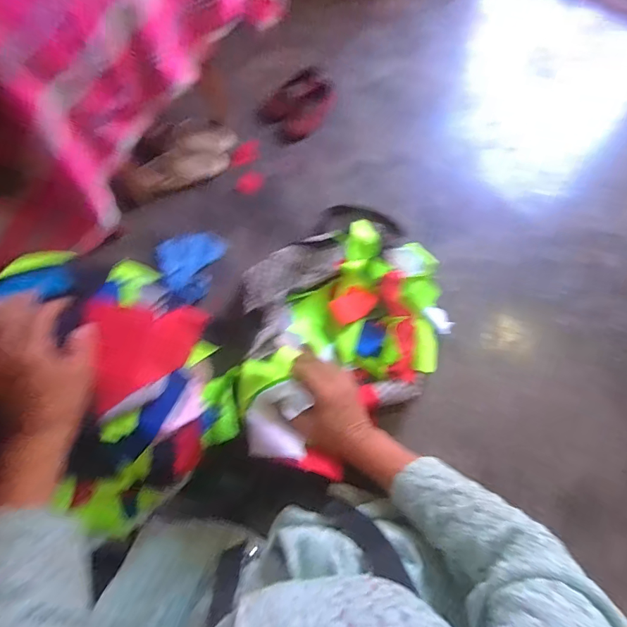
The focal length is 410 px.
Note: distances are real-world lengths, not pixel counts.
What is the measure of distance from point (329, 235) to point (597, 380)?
73.7 cm

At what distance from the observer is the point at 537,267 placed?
101.8 cm

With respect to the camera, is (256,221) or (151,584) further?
(256,221)

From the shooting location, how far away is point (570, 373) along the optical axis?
940mm

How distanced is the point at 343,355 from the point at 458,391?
27.3 centimetres

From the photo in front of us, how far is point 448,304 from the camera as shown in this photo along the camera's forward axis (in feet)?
3.194

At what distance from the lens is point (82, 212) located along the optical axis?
0.825 metres

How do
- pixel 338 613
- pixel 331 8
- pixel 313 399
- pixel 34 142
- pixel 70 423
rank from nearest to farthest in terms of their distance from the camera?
pixel 338 613
pixel 70 423
pixel 313 399
pixel 34 142
pixel 331 8

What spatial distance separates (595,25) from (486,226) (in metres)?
0.963

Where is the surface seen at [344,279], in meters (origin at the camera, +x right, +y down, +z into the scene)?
(0.078, -0.081, 0.959)

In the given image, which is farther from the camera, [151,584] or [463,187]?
[463,187]

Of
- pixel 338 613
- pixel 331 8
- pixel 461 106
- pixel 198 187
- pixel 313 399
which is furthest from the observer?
pixel 331 8

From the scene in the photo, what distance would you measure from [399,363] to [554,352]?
0.398m

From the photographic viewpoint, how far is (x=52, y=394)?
1.343 ft

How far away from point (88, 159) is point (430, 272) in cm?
75.7

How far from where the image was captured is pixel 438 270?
3.381 ft

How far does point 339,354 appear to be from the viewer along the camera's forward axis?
91.5 cm

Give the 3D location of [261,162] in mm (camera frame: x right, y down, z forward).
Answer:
(-138, -421, 1152)

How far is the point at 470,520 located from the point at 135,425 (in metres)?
0.374

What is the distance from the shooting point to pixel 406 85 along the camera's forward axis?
1.222 m

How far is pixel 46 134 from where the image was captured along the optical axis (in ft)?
2.375

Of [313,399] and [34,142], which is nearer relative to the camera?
[313,399]

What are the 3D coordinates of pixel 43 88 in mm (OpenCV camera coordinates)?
(-414, -351, 677)
